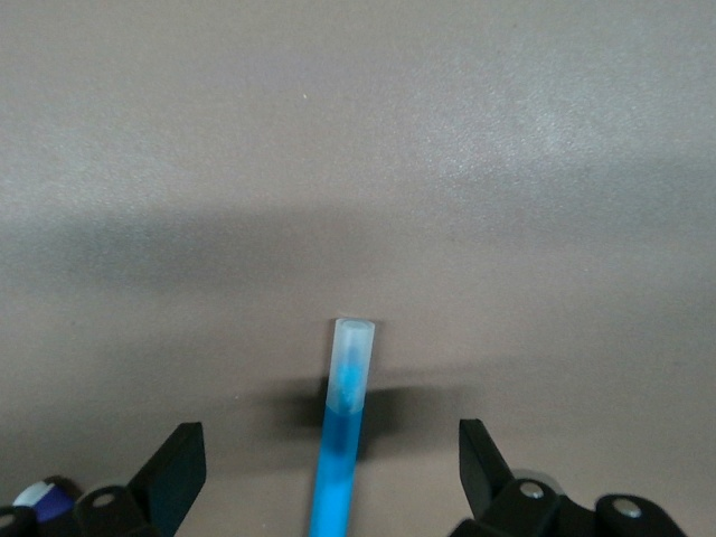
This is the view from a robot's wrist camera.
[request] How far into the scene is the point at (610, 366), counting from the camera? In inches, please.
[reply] about 7.1in
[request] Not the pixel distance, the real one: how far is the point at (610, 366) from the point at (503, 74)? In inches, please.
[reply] about 5.0in
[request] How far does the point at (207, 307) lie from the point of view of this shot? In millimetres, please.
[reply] about 173mm
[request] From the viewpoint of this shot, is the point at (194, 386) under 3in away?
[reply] no
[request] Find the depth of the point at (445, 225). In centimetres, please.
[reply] about 16.9cm
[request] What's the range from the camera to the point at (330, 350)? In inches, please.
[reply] about 7.0in
